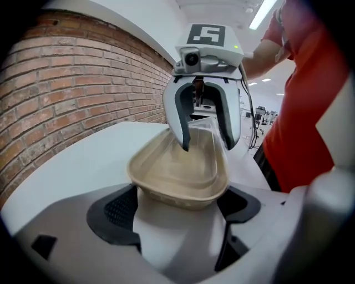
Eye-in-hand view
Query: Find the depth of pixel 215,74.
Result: 9.7 cm
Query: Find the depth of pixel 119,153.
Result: 18.8 cm
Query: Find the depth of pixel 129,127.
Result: 37.5 cm
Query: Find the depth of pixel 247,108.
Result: 250.1 cm
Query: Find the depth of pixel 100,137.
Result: 27.4 cm
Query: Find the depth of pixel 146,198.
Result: 10.2 cm
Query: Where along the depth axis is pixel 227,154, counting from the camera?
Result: 19.7 cm
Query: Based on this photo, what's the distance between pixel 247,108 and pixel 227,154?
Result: 362.3 cm
